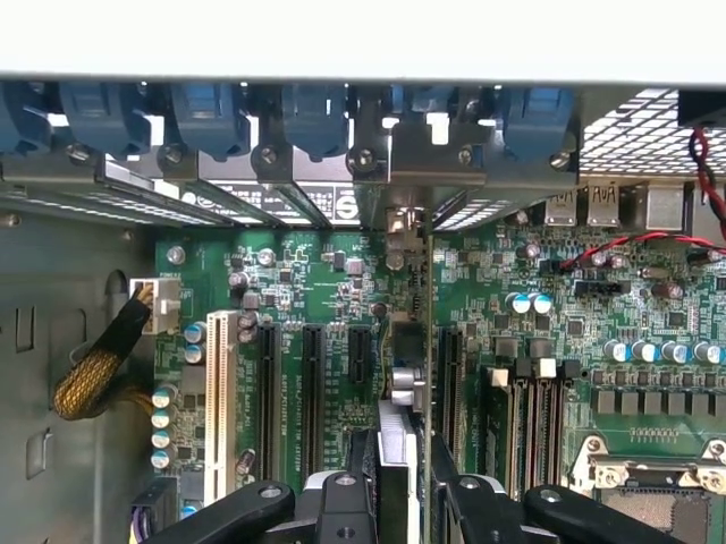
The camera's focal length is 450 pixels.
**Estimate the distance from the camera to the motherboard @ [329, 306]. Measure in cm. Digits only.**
20.5

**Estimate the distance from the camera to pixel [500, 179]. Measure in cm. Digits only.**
9.4

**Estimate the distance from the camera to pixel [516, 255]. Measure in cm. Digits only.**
20.3

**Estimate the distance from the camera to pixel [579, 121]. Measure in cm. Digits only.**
9.6

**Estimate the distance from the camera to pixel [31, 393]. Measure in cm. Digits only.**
14.4

